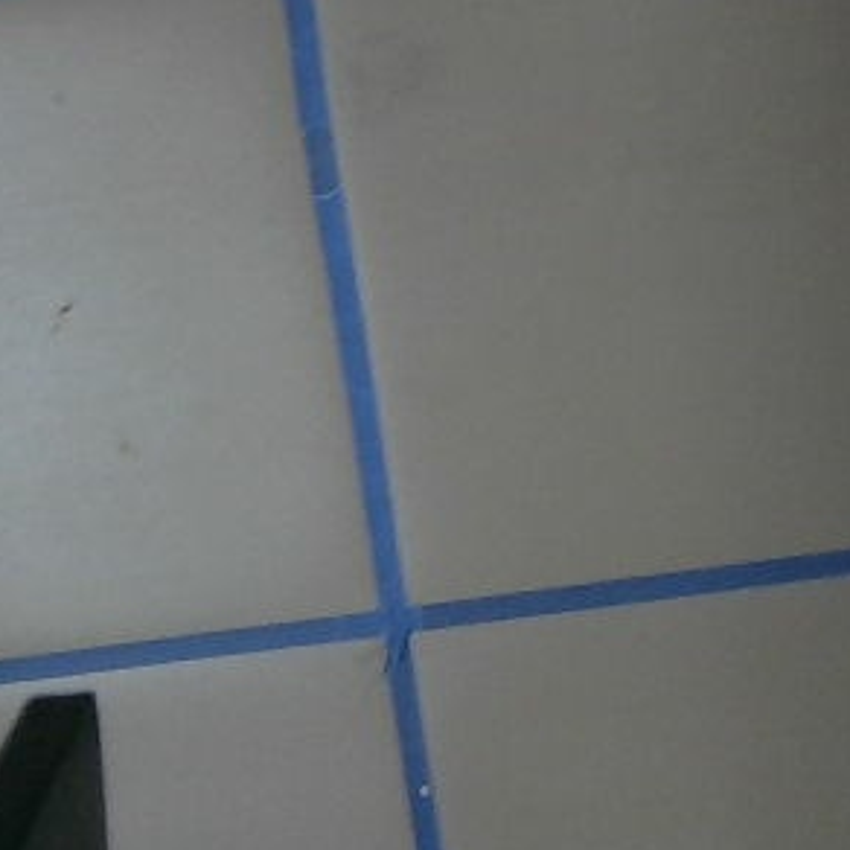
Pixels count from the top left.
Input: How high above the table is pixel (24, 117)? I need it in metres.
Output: 0.000 metres
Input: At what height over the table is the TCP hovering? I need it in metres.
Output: 0.293 metres
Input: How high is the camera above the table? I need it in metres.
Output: 0.433 metres
